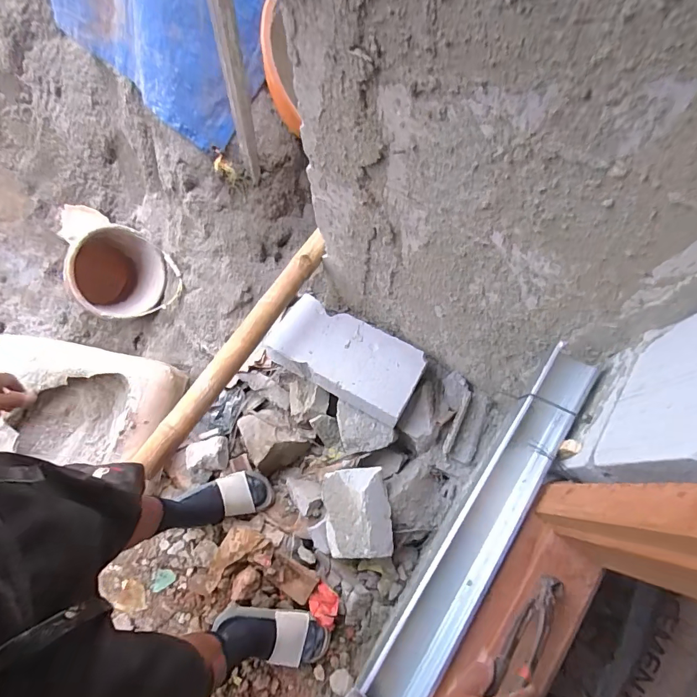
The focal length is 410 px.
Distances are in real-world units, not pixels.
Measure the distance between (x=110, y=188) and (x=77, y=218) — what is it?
0.174 m

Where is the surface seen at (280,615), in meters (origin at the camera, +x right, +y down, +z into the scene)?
(-0.160, 0.627, 0.972)

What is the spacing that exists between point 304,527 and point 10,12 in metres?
1.860

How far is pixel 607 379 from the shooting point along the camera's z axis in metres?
0.591

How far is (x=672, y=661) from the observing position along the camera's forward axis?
2.471 feet

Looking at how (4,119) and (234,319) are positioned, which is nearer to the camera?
(234,319)

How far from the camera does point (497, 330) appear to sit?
0.803m

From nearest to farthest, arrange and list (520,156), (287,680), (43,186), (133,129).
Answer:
1. (520,156)
2. (287,680)
3. (133,129)
4. (43,186)

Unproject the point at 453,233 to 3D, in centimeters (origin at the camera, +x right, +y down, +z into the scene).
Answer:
(16.3, -17.8, 64.1)

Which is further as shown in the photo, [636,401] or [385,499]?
[385,499]

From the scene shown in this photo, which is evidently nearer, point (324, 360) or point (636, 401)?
point (636, 401)

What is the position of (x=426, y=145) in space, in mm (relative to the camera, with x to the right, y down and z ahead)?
(100, -261, 532)

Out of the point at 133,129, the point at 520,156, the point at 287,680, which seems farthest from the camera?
the point at 133,129

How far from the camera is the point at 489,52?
39.4 centimetres

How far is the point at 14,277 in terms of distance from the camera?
58.83 inches

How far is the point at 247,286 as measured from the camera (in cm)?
122.8

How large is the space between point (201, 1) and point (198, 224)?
1.679 ft

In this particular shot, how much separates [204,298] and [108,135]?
67.2 cm

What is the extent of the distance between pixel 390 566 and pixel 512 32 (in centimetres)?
103.3

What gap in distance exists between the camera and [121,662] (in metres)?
0.533

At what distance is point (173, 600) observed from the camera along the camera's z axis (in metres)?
1.026

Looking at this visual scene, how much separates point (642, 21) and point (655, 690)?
1011 millimetres

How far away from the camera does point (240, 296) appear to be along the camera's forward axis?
1224mm
